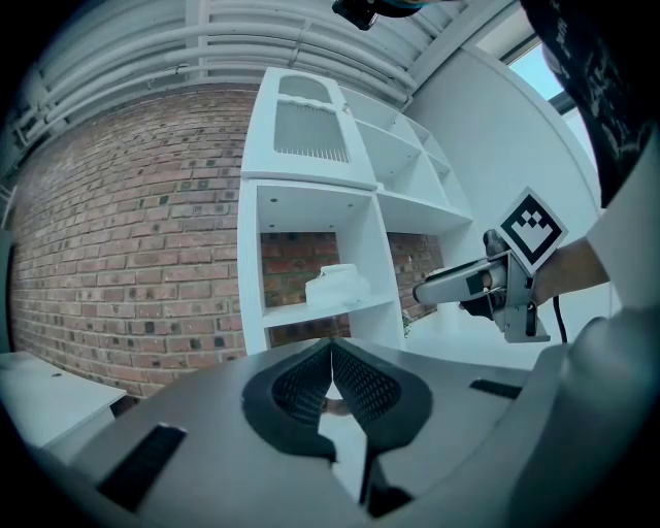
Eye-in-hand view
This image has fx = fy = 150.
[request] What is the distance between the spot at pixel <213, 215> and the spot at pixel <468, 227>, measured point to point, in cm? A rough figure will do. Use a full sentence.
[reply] Measured in 3D, the distance from the spot at pixel <213, 215> to the spot at pixel <468, 227> is 116 cm.
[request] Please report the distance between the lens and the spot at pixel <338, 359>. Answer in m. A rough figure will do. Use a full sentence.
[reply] The spot at pixel <338, 359> sits 0.09 m from the camera.
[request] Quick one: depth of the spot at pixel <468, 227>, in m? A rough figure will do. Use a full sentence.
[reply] The distance between the lens and the spot at pixel <468, 227> is 0.65 m.
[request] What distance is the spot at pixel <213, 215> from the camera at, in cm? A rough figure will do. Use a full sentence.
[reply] The depth of the spot at pixel <213, 215> is 48 cm.
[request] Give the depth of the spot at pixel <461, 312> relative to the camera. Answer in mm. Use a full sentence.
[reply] From where the picture was taken, the spot at pixel <461, 312> is about 660 mm away.
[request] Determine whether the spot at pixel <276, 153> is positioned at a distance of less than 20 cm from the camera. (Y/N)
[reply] N.
